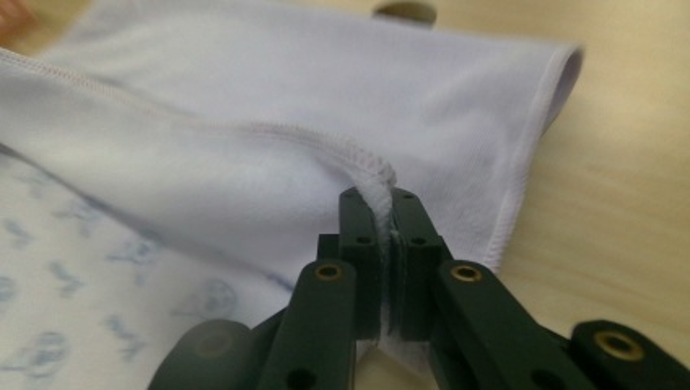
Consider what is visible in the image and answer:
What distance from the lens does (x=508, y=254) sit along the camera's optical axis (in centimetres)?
14.9

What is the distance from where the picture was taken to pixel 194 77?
24.1 cm

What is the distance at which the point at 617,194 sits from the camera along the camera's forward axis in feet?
0.514

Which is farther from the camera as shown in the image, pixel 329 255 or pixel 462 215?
pixel 462 215

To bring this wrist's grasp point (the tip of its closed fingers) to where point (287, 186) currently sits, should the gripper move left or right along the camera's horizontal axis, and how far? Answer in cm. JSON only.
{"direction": "left", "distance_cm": 3.1}

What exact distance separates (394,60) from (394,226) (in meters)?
0.147

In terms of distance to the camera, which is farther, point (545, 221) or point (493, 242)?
point (545, 221)

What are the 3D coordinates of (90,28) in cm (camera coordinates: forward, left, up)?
(29.3, 21.2, 14.0)

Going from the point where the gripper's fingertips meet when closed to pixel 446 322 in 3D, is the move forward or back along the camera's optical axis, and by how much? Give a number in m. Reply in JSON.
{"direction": "back", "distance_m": 0.046}

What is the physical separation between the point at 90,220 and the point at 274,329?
0.183 metres

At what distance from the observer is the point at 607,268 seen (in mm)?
140

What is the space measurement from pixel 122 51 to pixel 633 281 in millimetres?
348

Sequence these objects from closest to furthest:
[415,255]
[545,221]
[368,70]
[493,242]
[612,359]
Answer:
[612,359], [415,255], [493,242], [545,221], [368,70]

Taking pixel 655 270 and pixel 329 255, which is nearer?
pixel 329 255

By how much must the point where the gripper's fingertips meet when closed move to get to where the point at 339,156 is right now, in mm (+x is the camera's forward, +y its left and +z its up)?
(11, 11, 22)

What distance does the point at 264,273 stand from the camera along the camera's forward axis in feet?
0.507

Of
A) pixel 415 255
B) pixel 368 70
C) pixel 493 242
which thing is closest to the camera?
pixel 415 255

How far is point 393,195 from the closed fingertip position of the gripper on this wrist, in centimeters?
1.1

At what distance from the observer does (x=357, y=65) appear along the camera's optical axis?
0.705 ft

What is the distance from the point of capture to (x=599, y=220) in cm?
15.2

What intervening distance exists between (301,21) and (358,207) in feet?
0.629

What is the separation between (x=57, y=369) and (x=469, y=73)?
231 mm

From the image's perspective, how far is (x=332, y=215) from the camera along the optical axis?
0.424 ft

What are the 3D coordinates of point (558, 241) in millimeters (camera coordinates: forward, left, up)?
(150, -92, -19)

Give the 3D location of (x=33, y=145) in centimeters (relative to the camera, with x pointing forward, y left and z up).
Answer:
(21.7, 19.2, 3.1)

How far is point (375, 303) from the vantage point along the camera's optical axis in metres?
0.080

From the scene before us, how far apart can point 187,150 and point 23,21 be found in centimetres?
32.0
